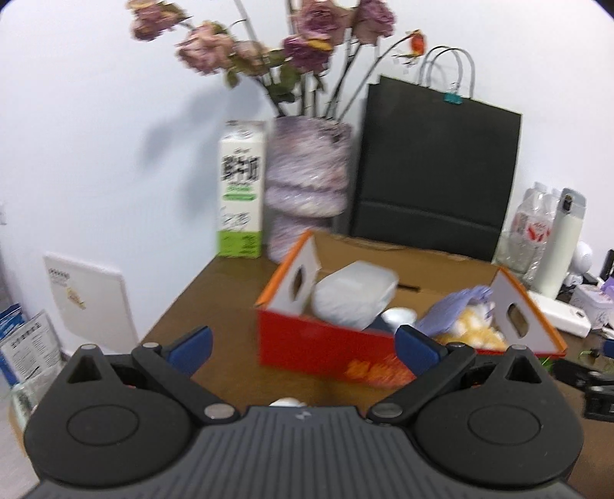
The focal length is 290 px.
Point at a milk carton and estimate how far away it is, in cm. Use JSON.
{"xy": [241, 144], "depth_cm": 41.9}
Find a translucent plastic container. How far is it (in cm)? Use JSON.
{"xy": [350, 297], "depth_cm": 28.0}
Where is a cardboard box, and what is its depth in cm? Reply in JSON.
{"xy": [295, 340], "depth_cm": 24.3}
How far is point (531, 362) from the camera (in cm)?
6.9
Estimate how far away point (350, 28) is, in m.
0.281
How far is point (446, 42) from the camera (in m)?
0.386
